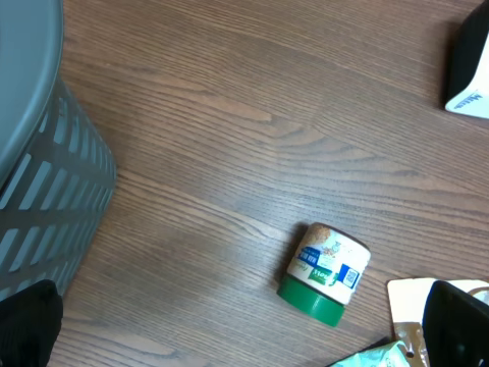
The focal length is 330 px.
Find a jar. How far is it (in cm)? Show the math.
Position in the image: (320, 281)
Edges: (304, 312), (344, 233)
Span in the image = √((344 - 304)² + (312 - 233)²) = 89 px
True span ≈ 8.2 cm
Depth = focal length · true span / span in the image = 330 · 8.2 / 89 = 30.4 cm
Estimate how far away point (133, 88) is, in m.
0.39
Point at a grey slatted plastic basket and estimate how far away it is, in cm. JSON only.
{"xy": [7, 164], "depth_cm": 9.9}
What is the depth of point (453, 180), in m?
0.39
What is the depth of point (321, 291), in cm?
30.5
